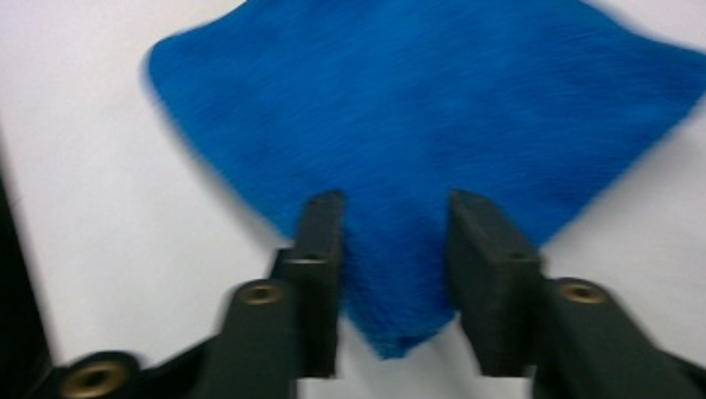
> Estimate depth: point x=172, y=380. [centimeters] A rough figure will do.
It's 6 cm away.
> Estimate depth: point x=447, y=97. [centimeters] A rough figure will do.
It's 16 cm away.
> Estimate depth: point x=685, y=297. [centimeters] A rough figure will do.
It's 13 cm away.
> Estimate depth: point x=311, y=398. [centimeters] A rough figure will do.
It's 13 cm away.
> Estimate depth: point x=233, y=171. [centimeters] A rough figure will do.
It's 16 cm away.
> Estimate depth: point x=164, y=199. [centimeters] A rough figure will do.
It's 17 cm away.
